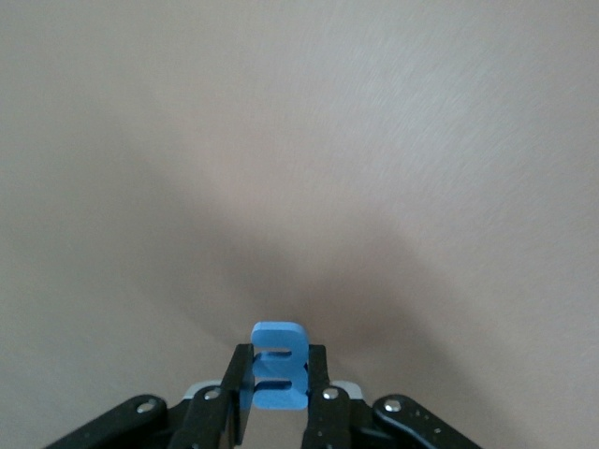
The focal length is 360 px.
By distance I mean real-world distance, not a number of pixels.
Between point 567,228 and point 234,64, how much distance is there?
0.541 ft

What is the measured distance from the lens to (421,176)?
16.0cm

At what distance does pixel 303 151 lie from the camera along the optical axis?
168 millimetres

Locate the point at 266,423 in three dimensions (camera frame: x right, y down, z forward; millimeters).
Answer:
(-18, 98, 182)

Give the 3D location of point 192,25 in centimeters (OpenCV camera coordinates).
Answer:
(-5.2, -9.6, 17.1)

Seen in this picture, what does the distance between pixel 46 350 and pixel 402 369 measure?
7.51 inches

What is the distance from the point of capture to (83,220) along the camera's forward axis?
188 mm

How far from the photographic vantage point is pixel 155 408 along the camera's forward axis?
10.9cm

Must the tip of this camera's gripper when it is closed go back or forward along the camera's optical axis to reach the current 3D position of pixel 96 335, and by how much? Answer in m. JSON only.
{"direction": "forward", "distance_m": 0.028}

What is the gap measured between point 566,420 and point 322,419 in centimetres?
13.0

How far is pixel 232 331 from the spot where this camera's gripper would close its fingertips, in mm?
31

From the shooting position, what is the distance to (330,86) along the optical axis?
16.3 centimetres

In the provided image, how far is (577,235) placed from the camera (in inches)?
6.02

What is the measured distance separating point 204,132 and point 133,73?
47 mm

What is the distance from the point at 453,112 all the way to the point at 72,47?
0.187 m

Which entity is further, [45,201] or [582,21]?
[45,201]

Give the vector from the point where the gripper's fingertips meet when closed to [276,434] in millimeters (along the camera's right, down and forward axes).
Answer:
(-3, 41, 17)

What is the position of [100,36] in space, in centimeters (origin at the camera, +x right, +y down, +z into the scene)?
(-10.0, -9.5, 17.8)

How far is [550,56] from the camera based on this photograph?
148mm

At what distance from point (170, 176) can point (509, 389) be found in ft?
0.615

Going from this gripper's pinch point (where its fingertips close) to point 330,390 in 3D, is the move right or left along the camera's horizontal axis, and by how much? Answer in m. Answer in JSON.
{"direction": "right", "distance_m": 0.020}

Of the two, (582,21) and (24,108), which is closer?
(582,21)

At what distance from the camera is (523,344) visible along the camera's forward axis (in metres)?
0.160

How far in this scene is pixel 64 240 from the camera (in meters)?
0.191
